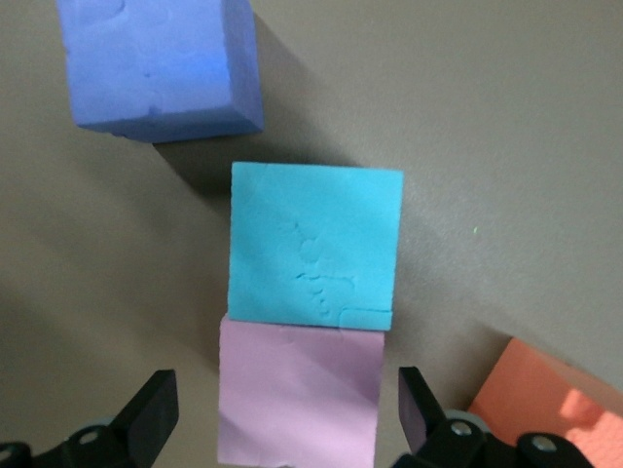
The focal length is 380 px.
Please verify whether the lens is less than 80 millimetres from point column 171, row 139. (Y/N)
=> N.
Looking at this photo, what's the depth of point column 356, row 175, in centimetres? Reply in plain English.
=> Relative to the camera, point column 356, row 175 sits at a depth of 13.3 centimetres.
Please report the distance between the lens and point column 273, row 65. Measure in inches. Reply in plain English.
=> Point column 273, row 65 appears at a camera distance of 7.2 inches.
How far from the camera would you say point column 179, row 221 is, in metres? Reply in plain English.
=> Relative to the camera, point column 179, row 221 sits at a depth of 0.194 metres.
